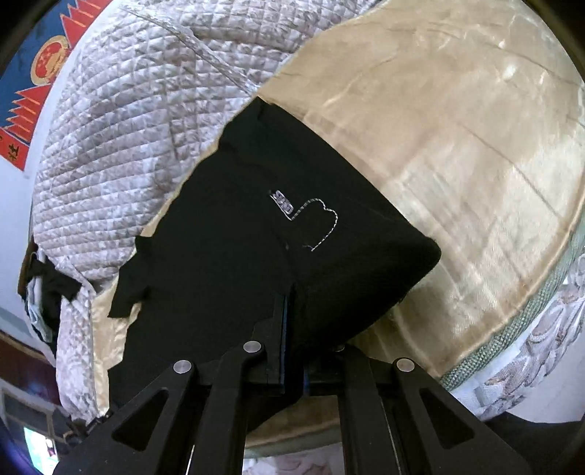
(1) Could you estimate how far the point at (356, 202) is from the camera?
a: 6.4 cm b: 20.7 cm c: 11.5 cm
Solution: c
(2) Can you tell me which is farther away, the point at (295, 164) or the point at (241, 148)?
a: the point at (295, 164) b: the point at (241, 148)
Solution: b
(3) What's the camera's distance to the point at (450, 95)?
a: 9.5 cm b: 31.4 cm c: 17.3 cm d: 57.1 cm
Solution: a
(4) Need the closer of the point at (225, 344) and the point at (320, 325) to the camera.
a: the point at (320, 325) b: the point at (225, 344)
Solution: a
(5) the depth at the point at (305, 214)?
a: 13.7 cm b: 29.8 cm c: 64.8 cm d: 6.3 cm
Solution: a
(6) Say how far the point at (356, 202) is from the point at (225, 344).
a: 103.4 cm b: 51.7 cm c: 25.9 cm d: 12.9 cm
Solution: d
